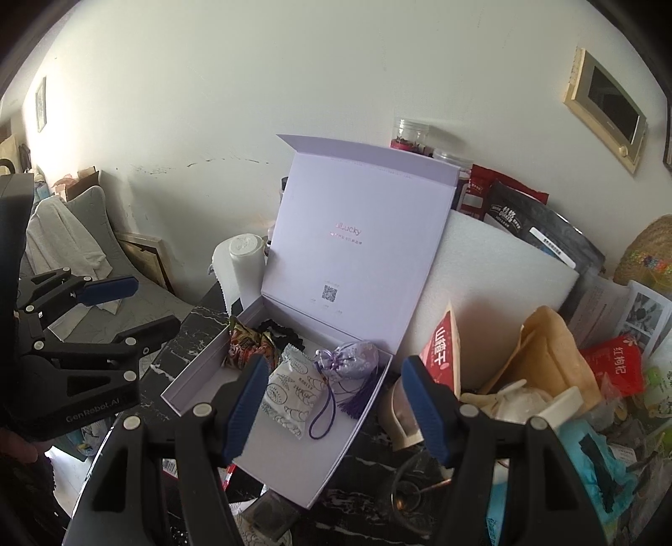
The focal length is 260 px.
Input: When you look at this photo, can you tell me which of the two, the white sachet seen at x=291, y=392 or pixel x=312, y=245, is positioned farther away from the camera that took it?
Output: The farther one is pixel x=312, y=245.
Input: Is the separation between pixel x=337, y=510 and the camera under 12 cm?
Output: nope
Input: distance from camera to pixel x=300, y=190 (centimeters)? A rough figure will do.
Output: It's roughly 34 cm from the lens.
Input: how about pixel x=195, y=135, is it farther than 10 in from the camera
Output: yep
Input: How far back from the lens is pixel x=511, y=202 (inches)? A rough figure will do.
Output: That's 12 in.
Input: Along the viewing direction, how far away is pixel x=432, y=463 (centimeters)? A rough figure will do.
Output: That's 23 cm.
